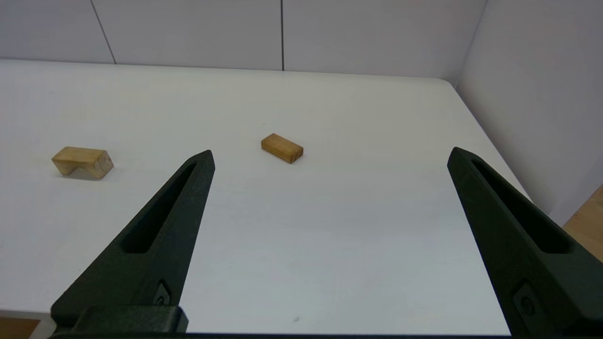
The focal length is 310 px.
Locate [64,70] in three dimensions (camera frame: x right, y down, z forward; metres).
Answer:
(-0.490, -0.256, 0.677)

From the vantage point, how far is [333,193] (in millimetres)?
397

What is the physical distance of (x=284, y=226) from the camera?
0.356 meters

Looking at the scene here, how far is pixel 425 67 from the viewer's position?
2.077 ft

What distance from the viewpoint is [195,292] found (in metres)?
0.291

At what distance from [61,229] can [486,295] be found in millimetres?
469

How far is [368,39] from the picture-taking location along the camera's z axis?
604mm

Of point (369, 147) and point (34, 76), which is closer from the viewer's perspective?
point (369, 147)

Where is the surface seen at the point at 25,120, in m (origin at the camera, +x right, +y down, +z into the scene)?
(-0.446, -0.107, 0.516)

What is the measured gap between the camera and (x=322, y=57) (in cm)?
63.6

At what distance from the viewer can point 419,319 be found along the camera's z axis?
274 mm

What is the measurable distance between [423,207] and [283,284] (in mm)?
211

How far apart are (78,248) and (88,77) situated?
48.1cm

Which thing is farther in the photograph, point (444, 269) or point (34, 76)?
point (34, 76)

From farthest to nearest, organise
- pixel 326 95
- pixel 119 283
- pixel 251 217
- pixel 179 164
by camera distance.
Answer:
pixel 326 95 > pixel 179 164 > pixel 251 217 > pixel 119 283

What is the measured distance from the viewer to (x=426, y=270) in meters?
0.314

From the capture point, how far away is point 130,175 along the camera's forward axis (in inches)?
16.28

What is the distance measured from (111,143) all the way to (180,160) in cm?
12.6

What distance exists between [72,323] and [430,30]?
0.711 m

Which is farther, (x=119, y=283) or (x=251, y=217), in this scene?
(x=251, y=217)

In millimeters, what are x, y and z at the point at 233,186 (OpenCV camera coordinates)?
(-53, 8, 404)

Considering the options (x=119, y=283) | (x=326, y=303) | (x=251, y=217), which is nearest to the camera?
(x=119, y=283)

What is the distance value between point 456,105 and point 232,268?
1.803ft
